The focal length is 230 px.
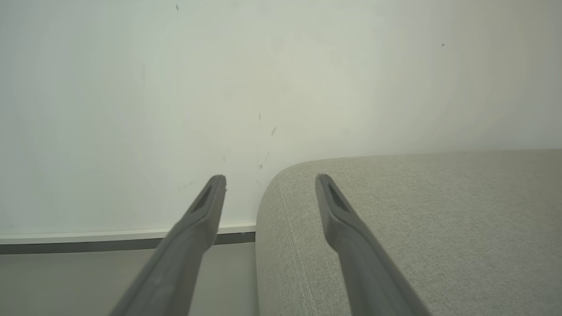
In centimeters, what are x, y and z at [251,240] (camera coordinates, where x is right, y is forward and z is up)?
(-8.6, 63.6, -23.8)

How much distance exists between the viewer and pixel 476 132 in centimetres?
60.1

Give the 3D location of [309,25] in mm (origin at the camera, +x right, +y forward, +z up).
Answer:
(55, 456, 255)

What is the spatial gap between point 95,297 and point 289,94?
639 mm

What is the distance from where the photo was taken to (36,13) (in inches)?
15.14

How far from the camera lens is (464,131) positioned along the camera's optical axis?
59.4 centimetres

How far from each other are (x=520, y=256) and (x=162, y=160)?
60.4cm

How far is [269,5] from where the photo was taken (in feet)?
1.426

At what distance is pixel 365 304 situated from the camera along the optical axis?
59mm

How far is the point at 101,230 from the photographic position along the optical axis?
573 mm

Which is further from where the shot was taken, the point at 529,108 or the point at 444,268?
the point at 529,108

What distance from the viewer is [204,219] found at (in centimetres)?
8.4

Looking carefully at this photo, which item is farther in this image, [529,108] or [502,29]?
[529,108]

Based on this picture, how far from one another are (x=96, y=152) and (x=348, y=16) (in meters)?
0.604

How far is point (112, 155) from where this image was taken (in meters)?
0.502

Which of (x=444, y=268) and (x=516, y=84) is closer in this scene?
(x=444, y=268)

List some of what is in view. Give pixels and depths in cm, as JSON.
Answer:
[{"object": "pale wall", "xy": [120, 83], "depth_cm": 45.0}, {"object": "white skirting", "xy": [96, 234], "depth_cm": 56.7}]

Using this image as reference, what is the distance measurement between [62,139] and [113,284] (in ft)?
1.159
